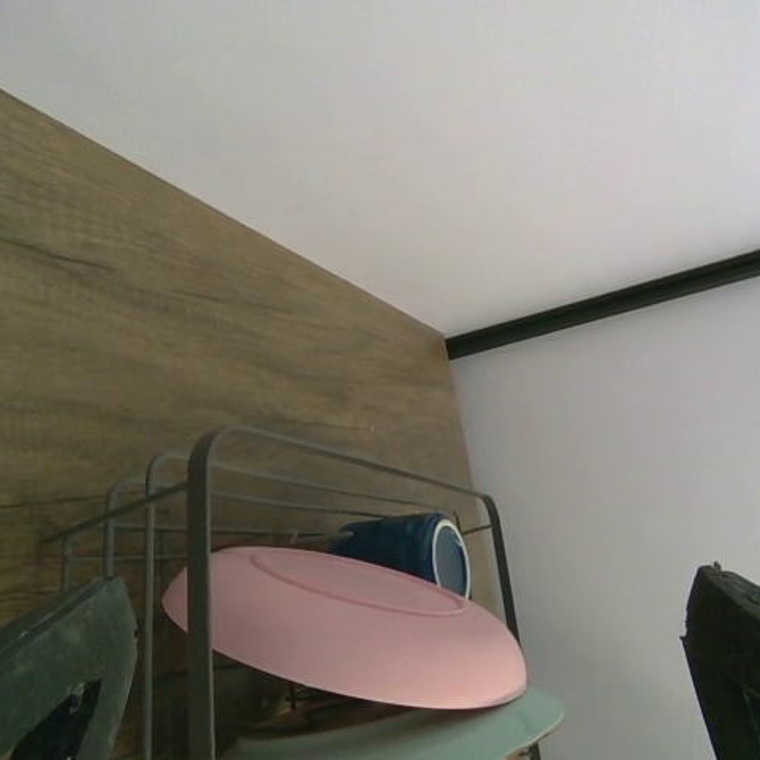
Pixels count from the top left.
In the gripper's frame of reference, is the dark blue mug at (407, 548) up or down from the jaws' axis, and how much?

down: 0.24 m

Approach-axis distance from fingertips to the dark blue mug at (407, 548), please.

about 0.30 m

